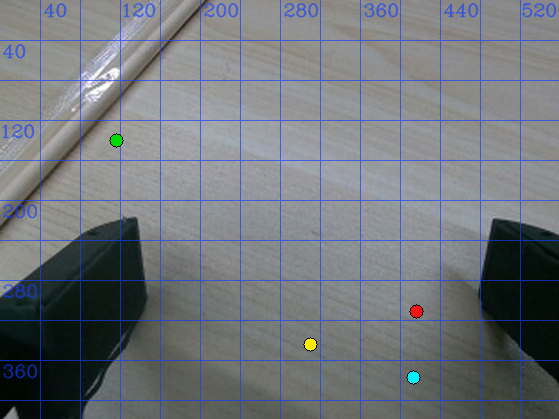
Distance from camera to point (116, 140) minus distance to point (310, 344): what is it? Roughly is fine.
1 inch.

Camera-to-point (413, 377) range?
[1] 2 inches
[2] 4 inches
2

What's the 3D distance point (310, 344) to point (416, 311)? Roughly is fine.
1 inch.

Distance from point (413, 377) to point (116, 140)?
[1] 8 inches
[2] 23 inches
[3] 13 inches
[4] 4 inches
4

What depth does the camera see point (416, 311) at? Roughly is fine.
4 inches.

